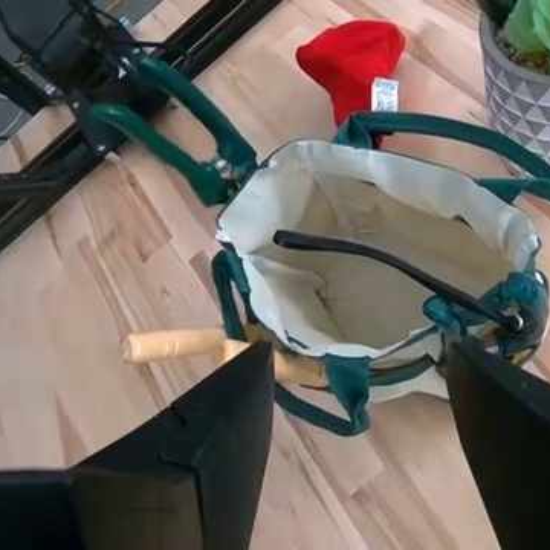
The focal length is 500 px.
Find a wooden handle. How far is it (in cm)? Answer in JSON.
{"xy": [184, 344], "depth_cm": 28.0}
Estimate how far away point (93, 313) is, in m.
0.532
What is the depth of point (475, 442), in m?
0.091
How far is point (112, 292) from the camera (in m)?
0.535
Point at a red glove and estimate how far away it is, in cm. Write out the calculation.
Position in the image: (350, 61)
Opposite edges: (321, 85), (404, 33)
Size in the image = √((404 - 321)² + (85 - 33)²) = 98 px
True size ≈ 9.5 cm
Depth = focal length × true size / size in the image = 500 × 9.5 / 98 = 48.5 cm
